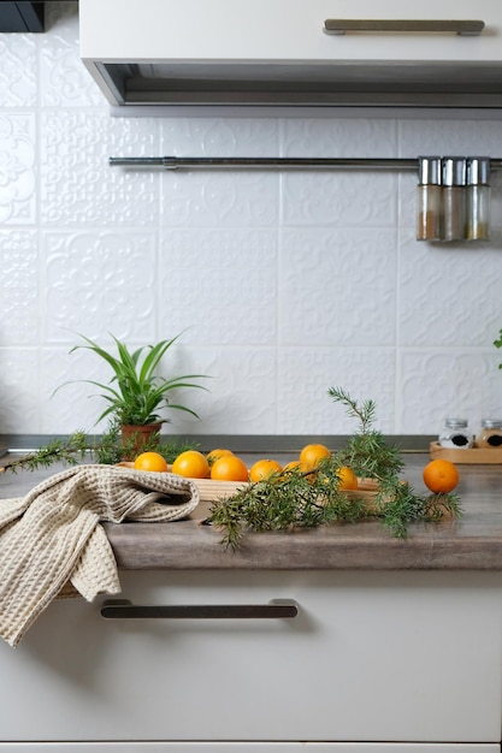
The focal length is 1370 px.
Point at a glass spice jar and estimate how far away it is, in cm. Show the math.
Location: (429, 200)
Opposite edges: (429, 239), (430, 156)
Apparent span = √((430 − 429)² + (239 − 156)²) = 83 px
Physical span ≈ 12.1 cm
Depth = focal length × physical span ÷ apparent span = 1370 × 12.1 ÷ 83 = 199.7 cm
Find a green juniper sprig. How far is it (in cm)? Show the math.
Location: (328, 496)
Opposite edges: (210, 513), (455, 496)
Apparent span = √((455 − 210)² + (513 − 496)²) = 246 px
Physical span ≈ 27.6 cm
Depth = focal length × physical span ÷ apparent span = 1370 × 27.6 ÷ 246 = 153.7 cm
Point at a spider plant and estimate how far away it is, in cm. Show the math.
Location: (137, 383)
Opposite edges: (74, 347), (199, 416)
Apparent span = √((199 − 74)² + (416 − 347)²) = 143 px
Physical span ≈ 20.6 cm
Depth = focal length × physical span ÷ apparent span = 1370 × 20.6 ÷ 143 = 197.4 cm
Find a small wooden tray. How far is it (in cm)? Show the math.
Location: (231, 487)
Opposite edges: (118, 463), (376, 492)
Apparent span = √((376 − 118)² + (492 − 463)²) = 260 px
Physical span ≈ 31.1 cm
Depth = focal length × physical span ÷ apparent span = 1370 × 31.1 ÷ 260 = 163.9 cm
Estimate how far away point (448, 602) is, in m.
1.503
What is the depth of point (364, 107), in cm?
204.1
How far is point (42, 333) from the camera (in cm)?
206.6
